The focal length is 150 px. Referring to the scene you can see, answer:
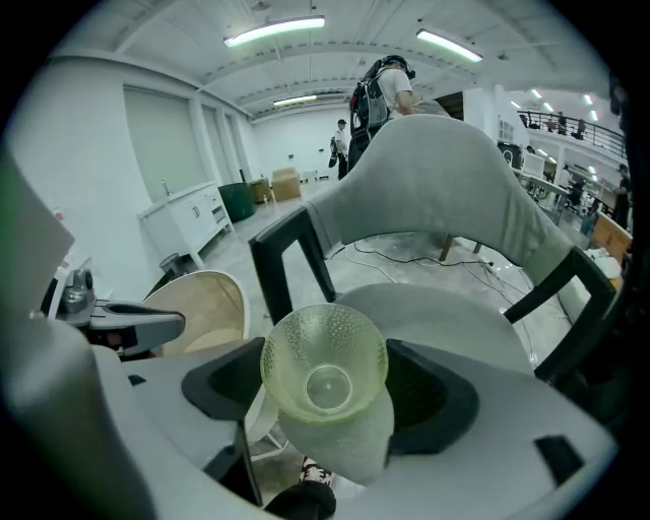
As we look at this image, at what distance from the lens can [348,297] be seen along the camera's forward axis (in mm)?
327

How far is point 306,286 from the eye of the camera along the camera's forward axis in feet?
3.239

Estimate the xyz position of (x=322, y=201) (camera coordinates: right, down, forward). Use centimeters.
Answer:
(-0.4, -10.5, 24.3)

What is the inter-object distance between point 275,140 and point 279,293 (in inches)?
242.23

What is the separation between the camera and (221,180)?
8.344 feet

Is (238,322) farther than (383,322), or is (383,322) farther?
(238,322)

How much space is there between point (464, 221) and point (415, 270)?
0.758 m

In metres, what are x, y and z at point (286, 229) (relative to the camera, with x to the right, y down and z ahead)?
(-0.048, -0.046, 0.189)

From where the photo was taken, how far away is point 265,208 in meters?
2.869

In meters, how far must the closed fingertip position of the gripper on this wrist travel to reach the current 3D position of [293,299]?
0.845

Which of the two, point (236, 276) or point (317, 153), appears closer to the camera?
point (236, 276)

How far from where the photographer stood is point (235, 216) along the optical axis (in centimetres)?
243.2

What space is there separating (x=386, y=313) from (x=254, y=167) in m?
5.367

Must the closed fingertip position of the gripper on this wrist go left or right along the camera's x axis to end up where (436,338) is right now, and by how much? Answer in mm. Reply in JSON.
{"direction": "right", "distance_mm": 192}

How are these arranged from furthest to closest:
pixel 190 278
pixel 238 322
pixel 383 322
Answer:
pixel 238 322 > pixel 190 278 > pixel 383 322

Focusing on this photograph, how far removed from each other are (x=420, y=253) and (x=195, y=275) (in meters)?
1.379

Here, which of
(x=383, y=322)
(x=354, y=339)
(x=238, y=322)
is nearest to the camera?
(x=354, y=339)

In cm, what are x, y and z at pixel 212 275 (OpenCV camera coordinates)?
(-38.6, 3.7, 46.1)

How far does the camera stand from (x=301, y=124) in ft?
13.268

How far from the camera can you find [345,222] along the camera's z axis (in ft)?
0.957

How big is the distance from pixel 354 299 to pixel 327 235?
5.77 inches

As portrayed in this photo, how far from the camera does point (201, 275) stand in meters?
0.467

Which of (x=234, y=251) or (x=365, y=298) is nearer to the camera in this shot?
(x=365, y=298)

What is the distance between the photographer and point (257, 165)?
4.232 metres

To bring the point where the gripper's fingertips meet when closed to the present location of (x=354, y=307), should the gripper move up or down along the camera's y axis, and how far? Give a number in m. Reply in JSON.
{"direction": "down", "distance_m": 0.032}

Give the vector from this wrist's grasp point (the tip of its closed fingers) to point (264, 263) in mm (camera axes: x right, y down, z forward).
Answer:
(-60, -55, 57)

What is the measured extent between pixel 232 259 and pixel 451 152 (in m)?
1.729
